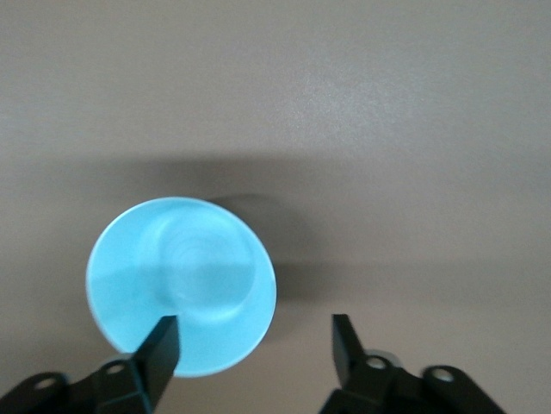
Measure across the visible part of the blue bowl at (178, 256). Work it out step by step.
True span ~ 12.2 cm
Edge pixels: (93, 246), (269, 321)
Apparent span = sqrt((269 - 93)**2 + (321 - 246)**2) = 191 px
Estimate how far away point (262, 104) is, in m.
0.23
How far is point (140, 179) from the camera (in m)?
0.24
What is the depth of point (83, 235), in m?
0.25
